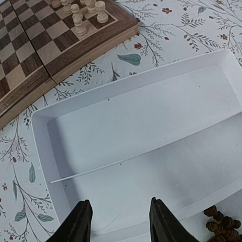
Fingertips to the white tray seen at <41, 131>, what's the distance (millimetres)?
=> About 141 millimetres.
